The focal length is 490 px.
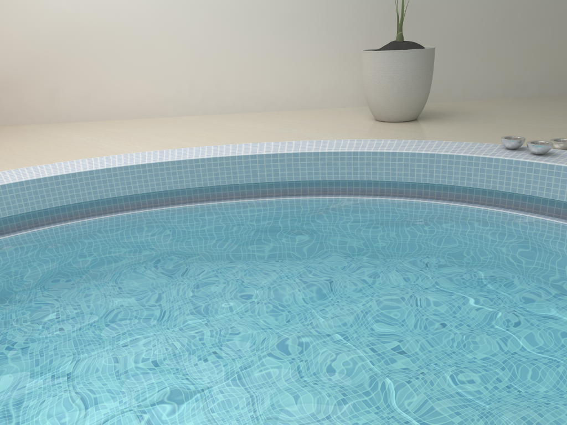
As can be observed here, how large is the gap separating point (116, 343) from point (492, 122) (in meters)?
3.74

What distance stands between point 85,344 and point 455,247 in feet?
5.97

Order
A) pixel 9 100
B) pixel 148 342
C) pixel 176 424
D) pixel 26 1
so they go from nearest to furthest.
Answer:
pixel 176 424
pixel 148 342
pixel 26 1
pixel 9 100

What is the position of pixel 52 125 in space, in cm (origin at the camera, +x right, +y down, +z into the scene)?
(-256, -96, 544)

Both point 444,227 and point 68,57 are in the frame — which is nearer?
point 444,227

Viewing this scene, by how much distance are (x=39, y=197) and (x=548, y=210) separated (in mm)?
3094

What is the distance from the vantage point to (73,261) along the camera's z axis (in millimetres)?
2639

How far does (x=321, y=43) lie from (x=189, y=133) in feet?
6.13

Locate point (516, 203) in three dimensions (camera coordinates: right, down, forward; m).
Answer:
(1.44, -0.06, 3.02)

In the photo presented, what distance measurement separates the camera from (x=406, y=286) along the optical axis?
7.23 feet

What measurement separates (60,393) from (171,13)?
178 inches

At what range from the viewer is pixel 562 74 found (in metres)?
5.51

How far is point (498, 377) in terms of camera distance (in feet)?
5.28

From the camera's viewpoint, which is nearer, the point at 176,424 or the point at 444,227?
the point at 176,424

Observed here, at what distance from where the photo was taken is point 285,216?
312 cm

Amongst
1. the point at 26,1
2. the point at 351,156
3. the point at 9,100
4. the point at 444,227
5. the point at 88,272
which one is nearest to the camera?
the point at 88,272

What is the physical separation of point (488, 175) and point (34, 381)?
2591 mm

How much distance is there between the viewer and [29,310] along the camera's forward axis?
2.17 m

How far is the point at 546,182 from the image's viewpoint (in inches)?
109

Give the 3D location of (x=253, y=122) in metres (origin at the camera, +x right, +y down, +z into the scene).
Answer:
(-0.30, -0.92, 5.00)

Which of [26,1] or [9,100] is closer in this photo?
[26,1]

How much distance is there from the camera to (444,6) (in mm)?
5243

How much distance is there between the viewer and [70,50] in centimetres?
533
